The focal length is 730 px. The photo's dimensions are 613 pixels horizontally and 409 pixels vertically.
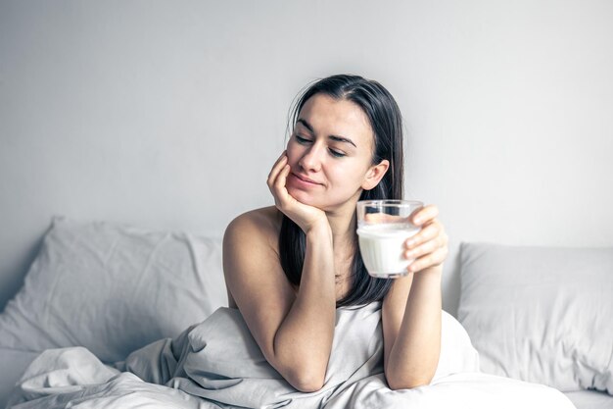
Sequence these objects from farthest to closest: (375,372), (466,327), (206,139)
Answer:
(206,139) > (466,327) > (375,372)

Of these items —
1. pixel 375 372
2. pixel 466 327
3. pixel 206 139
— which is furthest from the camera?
pixel 206 139

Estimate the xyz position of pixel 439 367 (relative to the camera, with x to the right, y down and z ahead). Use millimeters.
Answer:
(319, 391, 1753)

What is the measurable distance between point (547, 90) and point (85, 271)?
178 centimetres

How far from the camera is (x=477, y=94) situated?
8.32 ft

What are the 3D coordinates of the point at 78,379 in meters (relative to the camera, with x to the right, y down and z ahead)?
(-0.61, 0.47, 1.97)

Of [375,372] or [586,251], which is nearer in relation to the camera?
[375,372]

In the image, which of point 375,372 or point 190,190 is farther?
point 190,190

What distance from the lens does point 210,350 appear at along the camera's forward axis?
70.5 inches

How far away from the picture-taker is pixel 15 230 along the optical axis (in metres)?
3.07

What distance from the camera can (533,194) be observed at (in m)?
2.53

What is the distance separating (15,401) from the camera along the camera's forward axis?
193cm

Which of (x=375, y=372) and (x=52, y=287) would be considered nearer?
(x=375, y=372)

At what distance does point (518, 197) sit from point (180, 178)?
1273 mm

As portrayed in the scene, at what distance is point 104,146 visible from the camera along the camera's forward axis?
2.91m

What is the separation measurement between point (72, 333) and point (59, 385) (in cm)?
75

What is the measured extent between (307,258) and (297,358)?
232 mm

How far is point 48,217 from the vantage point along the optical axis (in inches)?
119

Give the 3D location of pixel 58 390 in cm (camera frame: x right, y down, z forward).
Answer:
(-64, 48, 187)

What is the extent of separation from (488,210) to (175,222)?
120cm

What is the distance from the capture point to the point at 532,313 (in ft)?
7.39

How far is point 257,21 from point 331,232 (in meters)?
1.18

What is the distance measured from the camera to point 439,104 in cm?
257
